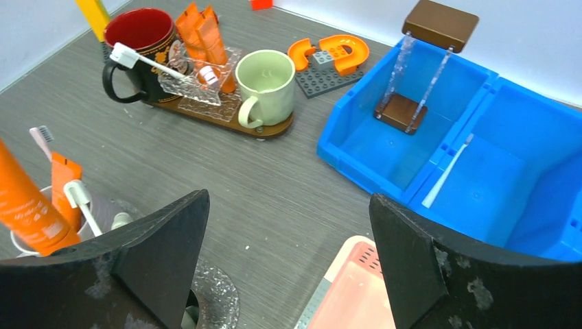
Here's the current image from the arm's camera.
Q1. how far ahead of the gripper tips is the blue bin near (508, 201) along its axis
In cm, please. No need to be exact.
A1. 16 centimeters forward.

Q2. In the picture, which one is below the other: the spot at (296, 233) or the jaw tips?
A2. The spot at (296, 233) appears below the jaw tips in the picture.

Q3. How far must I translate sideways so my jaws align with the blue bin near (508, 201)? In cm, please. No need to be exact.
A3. It comes to 33 centimeters right.

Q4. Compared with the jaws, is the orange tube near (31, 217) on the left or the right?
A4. Left for the orange tube near (31, 217).

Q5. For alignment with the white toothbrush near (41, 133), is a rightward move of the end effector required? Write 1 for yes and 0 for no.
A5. 0

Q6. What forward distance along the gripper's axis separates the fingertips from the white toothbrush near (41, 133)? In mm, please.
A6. That'd be 163 millimeters.

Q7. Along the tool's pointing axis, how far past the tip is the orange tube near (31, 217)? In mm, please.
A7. Around 25 millimeters forward.

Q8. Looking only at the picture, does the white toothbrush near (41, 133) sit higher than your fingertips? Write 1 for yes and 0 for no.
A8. 1.

